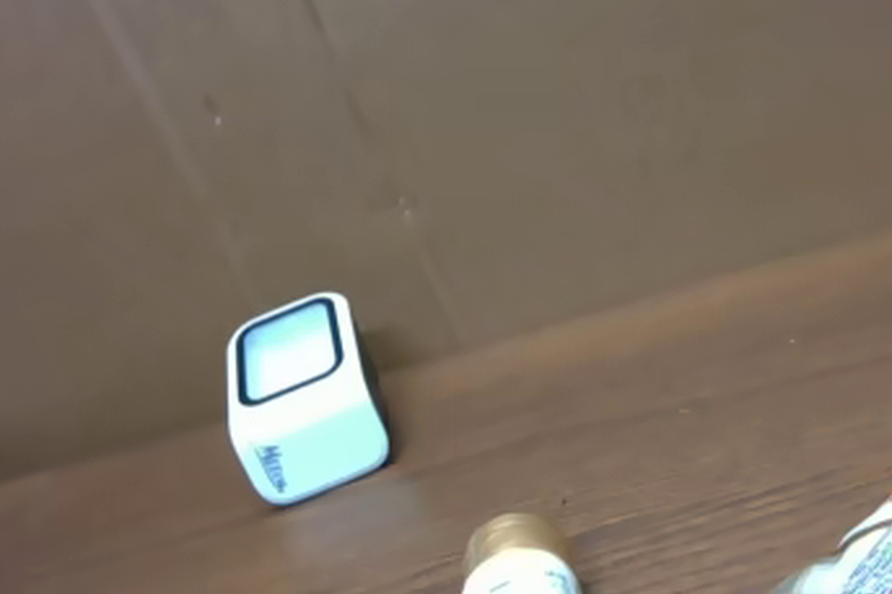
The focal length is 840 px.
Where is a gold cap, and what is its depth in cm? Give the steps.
Location: (517, 530)
Endpoints: (468, 544), (564, 537)
Apparent size = sqrt((564 - 468)^2 + (544 - 537)^2) = 96 px
Physical size ≈ 4.1 cm
Distance from the camera = focal length * physical size / apparent size = 840 * 4.1 / 96 = 35.9 cm
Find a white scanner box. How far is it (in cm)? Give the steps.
Location: (304, 411)
Endpoints: (229, 426), (372, 374)
Apparent size = sqrt((372 - 229)^2 + (426 - 374)^2) = 152 px
Physical size ≈ 9.5 cm
Distance from the camera = focal length * physical size / apparent size = 840 * 9.5 / 152 = 52.5 cm
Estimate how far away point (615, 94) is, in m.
0.569
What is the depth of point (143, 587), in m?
0.506
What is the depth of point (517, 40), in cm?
55.6
